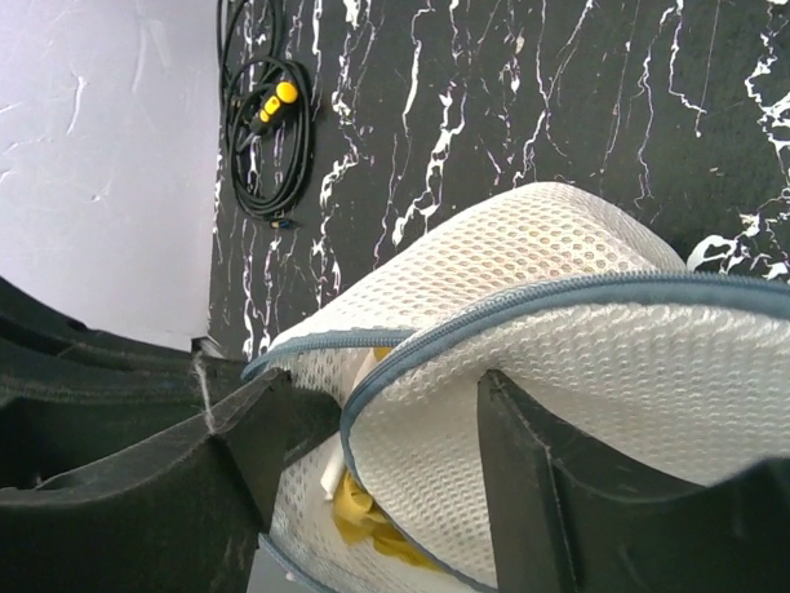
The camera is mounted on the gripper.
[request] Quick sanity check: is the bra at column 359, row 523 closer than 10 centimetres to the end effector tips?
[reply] Yep.
